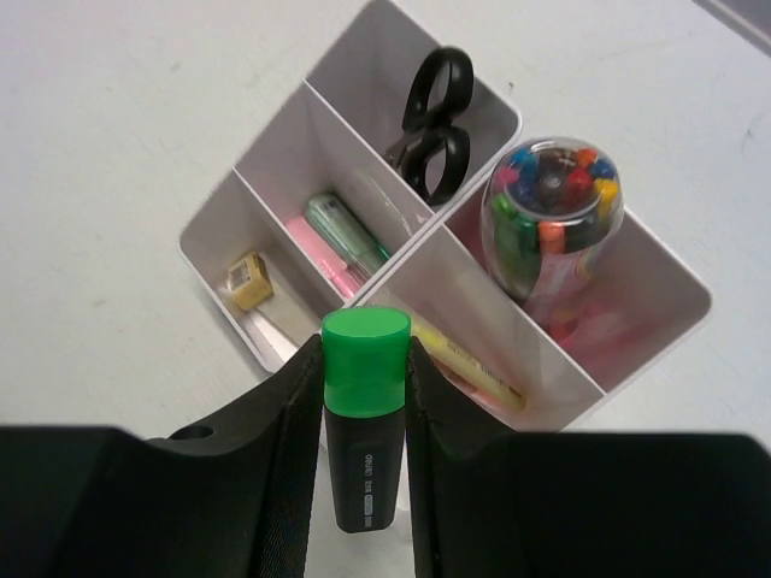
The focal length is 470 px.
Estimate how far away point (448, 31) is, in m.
0.37
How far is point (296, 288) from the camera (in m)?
0.31
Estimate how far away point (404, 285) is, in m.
0.23
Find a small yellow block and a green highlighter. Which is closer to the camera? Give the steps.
Small yellow block: pixel (249, 288), depth ≈ 28.0 cm
Green highlighter: pixel (365, 340), depth ≈ 13.0 cm
Depths: 13.0 < 28.0
Answer: green highlighter
